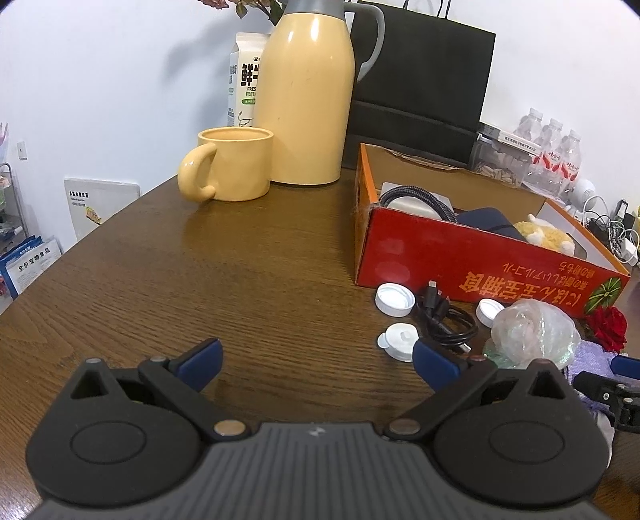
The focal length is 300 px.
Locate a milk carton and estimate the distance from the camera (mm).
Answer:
(242,80), 400 mm

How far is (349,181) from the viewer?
1.476 ft

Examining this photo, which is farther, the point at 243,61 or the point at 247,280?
the point at 243,61

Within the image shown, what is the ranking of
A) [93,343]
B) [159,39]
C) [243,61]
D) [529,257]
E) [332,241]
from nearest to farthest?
[93,343], [529,257], [332,241], [243,61], [159,39]

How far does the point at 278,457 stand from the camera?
4.9 centimetres

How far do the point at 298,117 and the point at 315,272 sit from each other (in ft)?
0.733

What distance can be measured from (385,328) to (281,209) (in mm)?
194

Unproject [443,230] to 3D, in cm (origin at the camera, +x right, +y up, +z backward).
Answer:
(8.9, 2.6, -19.6)

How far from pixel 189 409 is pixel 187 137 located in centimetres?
74.7

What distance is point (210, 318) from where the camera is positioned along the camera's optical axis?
0.190 m

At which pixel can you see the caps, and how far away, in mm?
(394, 299), 214 mm

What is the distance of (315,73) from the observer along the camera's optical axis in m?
0.321

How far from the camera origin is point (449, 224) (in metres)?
0.192

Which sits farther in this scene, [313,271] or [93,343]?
[313,271]

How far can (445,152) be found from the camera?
1.538ft

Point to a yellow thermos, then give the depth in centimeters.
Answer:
(304, 100), 33.9 centimeters

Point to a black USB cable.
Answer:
[444,316]

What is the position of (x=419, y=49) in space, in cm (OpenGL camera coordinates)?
(17.3, 36.9, -38.6)

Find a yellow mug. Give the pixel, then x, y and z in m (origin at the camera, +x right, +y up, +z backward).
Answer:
[232, 164], at (-0.096, 0.115, -0.313)

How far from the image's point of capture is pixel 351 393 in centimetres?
15.6

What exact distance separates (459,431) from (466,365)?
0.048 metres

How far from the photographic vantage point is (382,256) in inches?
8.50
